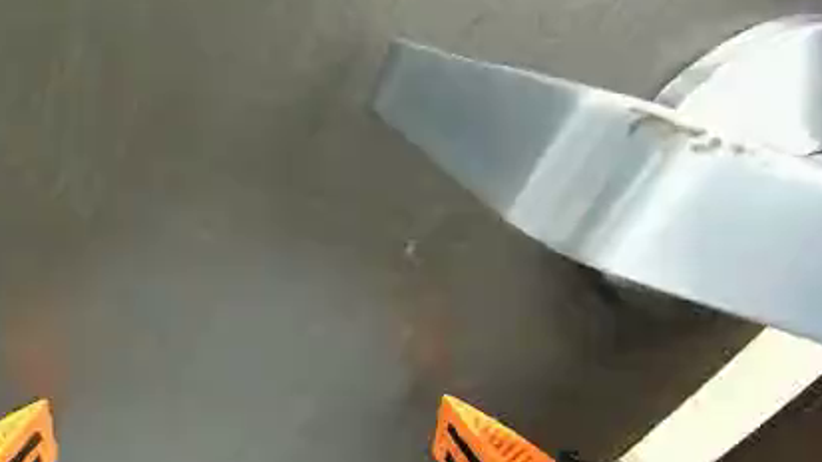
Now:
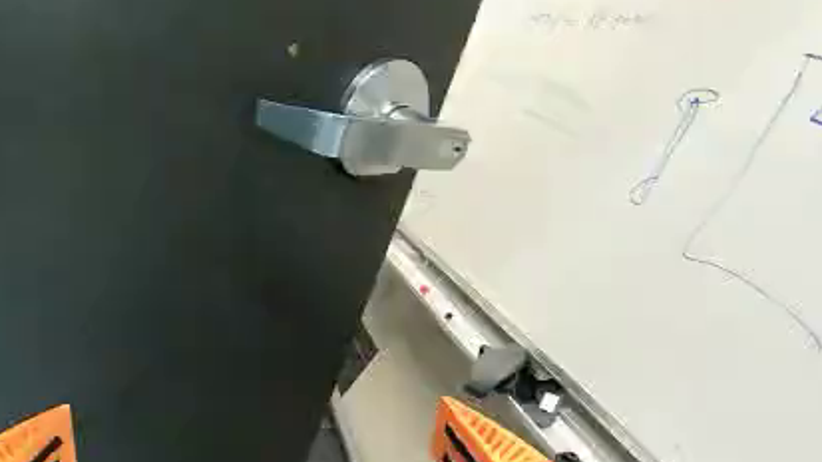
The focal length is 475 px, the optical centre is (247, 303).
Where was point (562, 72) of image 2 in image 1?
hidden
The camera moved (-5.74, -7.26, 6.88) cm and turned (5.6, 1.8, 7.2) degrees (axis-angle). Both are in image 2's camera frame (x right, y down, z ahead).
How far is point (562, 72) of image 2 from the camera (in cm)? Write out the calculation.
Same point in image 1: hidden, so can't triangulate
Depth ≈ 77.1 cm
